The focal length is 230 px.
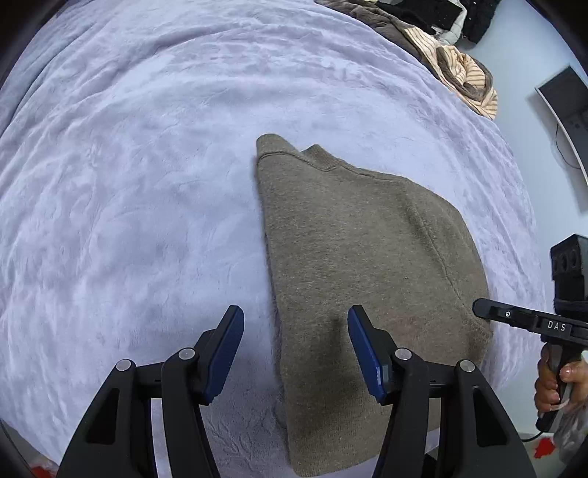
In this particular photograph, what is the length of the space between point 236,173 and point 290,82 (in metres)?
0.18

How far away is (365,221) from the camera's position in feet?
0.61

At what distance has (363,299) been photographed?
156 millimetres

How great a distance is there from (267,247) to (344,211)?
0.243 feet

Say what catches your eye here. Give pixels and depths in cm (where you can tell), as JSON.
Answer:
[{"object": "lavender blanket", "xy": [140, 206], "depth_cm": 17.7}, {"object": "olive-brown knit sweater", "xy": [360, 265], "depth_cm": 16.5}, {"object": "dark monitor", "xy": [562, 103]}]

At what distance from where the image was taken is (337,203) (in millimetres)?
182

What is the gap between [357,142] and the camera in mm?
265

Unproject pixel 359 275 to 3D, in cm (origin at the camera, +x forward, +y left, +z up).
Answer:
(16.2, -4.7, -1.8)

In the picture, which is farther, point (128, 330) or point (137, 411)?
point (128, 330)

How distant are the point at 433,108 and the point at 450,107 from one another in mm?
126

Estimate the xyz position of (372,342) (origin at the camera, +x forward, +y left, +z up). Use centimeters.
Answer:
(8.7, -3.2, -3.9)

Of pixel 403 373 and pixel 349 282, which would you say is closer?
pixel 403 373

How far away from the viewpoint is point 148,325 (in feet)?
0.51

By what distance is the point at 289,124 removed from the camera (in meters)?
0.25

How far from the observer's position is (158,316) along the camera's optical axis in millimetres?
160

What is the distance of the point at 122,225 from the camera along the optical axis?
168mm

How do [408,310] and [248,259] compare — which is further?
[248,259]

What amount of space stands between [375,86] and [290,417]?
464 mm
